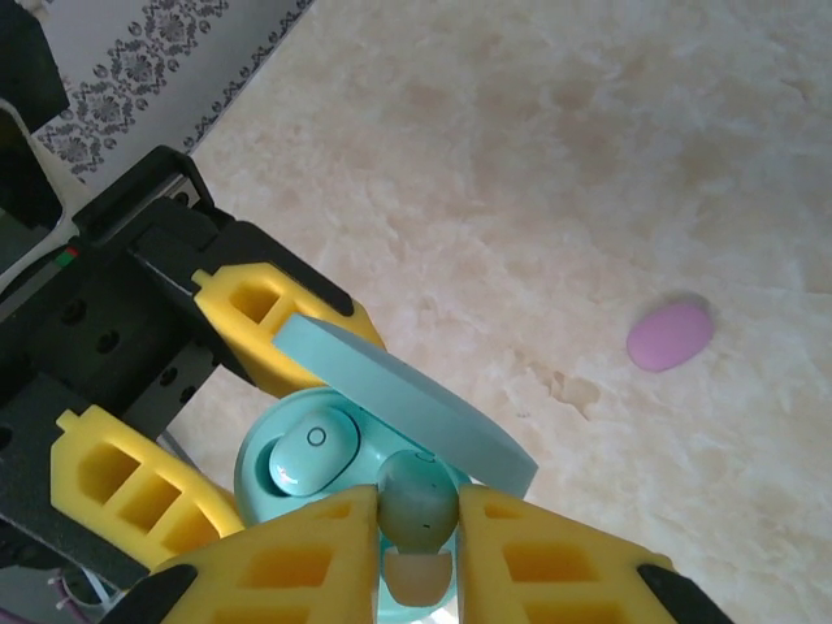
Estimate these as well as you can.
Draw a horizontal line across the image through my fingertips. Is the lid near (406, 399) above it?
yes
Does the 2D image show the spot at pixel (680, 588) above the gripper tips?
no
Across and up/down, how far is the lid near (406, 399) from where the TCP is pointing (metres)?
0.002 to the left; 0.017 up
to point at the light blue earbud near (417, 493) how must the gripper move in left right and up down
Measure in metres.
0.000 to the left; 0.007 up
